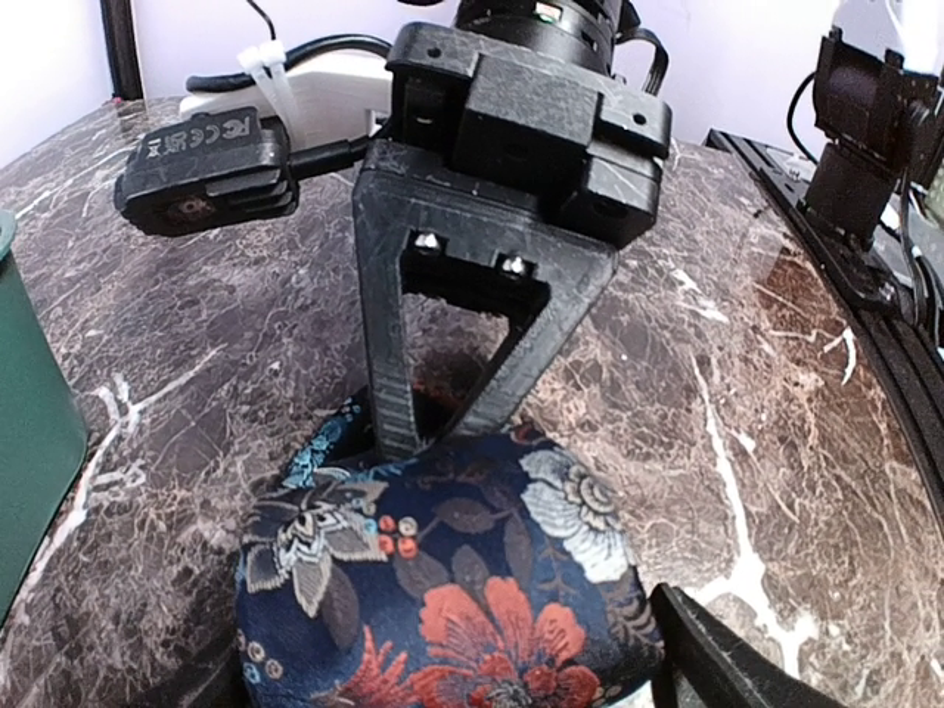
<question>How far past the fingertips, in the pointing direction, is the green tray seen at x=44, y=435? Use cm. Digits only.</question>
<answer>3.3</answer>
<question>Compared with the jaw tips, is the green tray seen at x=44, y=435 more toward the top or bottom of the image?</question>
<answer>top</answer>
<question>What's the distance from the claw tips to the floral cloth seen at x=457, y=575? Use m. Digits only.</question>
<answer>0.032</answer>
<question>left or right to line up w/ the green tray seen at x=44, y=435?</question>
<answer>left</answer>
